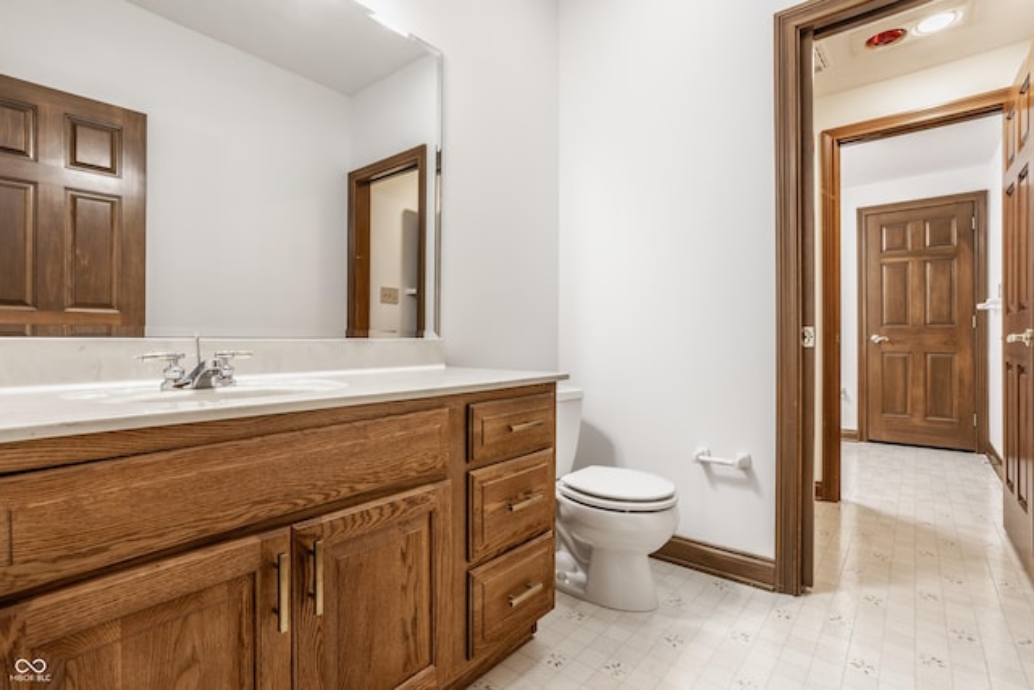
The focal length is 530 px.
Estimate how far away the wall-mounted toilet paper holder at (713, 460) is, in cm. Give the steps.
Edges: (692, 456), (751, 462)
Actual size ≈ 21.7 cm
Size in pixels = sqrt((751 - 692)^2 + (462 - 456)^2) = 59 px
Depth = focal length * actual size / size in pixels = 530 * 21.7 / 59 = 194.9 cm
